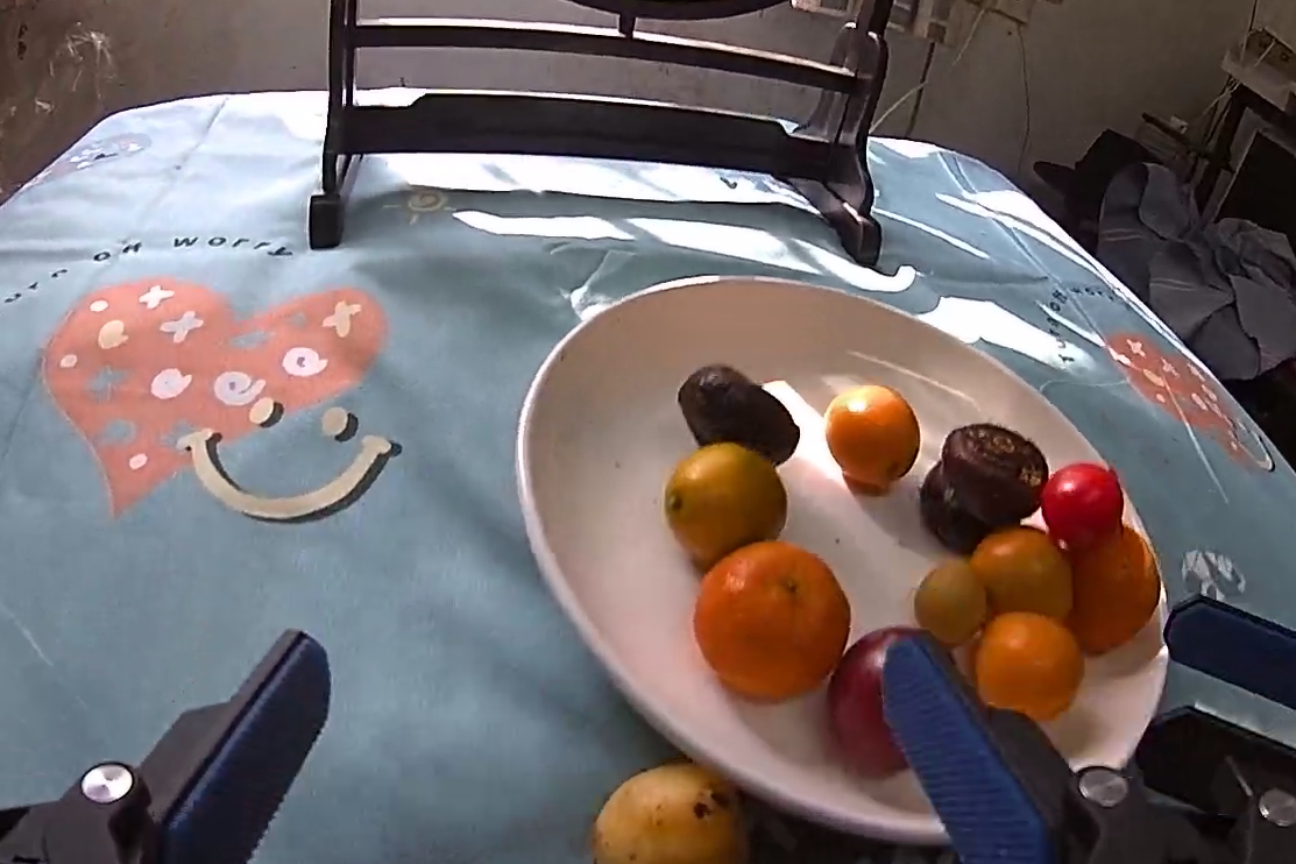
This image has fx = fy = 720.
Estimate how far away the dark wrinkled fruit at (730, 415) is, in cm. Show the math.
Physical size: about 4.5 cm
Edge pixels: (684, 384), (791, 456)
Apparent size = sqrt((791 - 684)^2 + (456 - 384)^2) = 129 px
Distance from the camera = focal length * physical size / apparent size = 720 * 4.5 / 129 = 25.1 cm
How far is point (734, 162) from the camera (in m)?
0.462
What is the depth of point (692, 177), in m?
0.484
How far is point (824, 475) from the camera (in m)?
0.274
